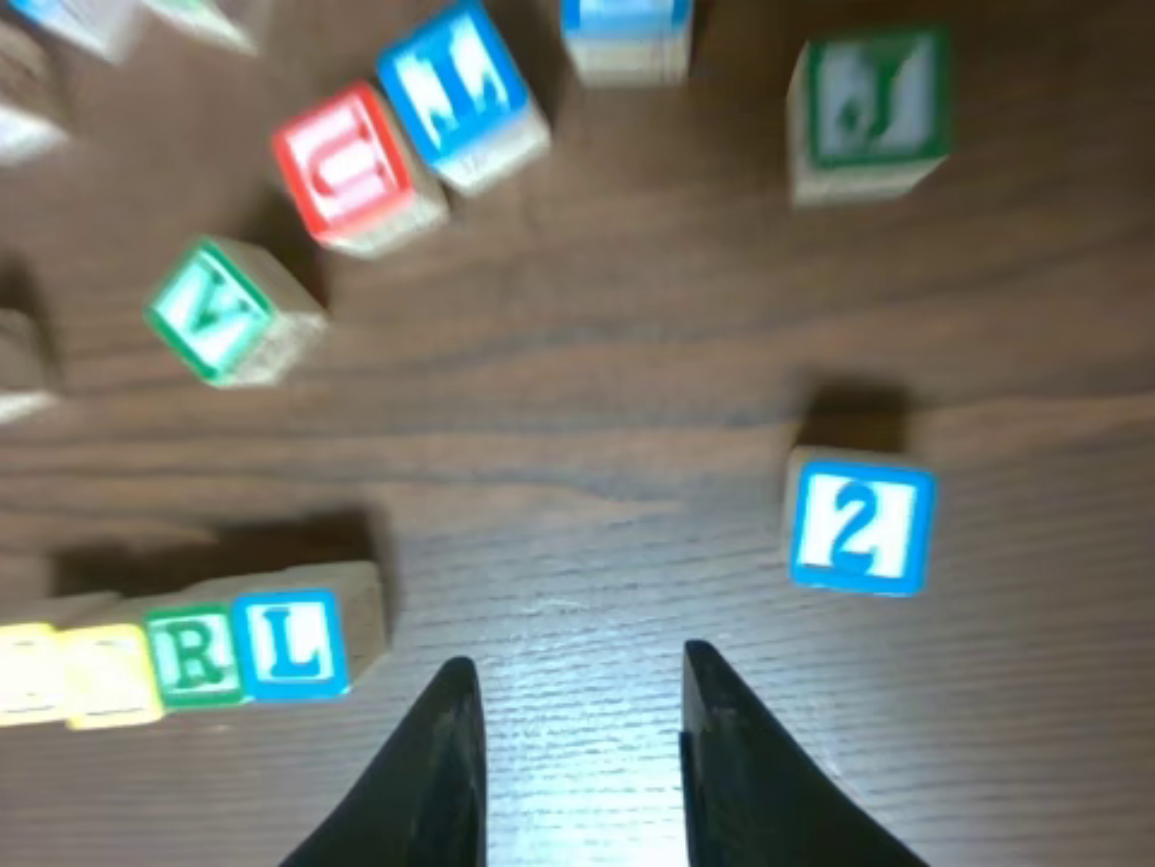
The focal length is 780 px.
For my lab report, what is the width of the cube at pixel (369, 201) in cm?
I'd put it at 3.2 centimetres.
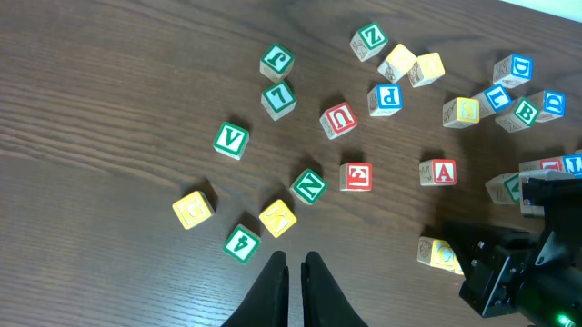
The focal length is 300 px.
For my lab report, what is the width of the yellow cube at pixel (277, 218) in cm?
I'd put it at 3.1 centimetres.
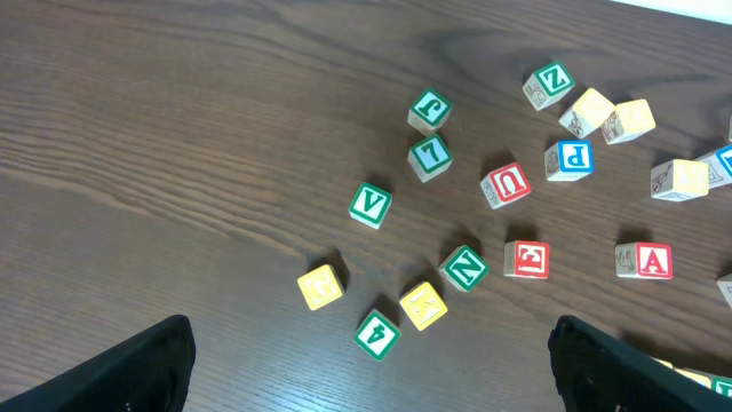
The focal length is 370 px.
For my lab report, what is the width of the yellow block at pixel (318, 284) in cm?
I'd put it at 3.2 centimetres.
